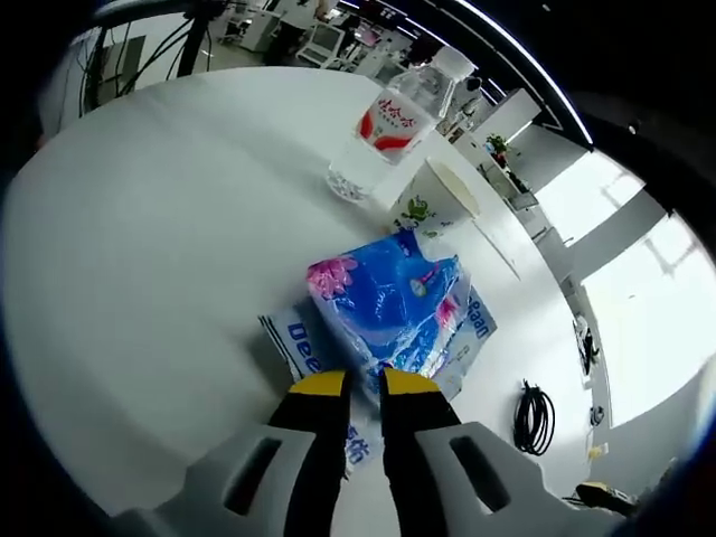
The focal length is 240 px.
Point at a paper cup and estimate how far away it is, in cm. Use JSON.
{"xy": [436, 201], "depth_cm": 19.0}
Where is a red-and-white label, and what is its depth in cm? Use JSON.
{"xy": [394, 123], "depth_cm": 15.9}
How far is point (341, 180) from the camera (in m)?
0.212
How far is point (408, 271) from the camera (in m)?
0.170
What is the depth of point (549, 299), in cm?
64.7
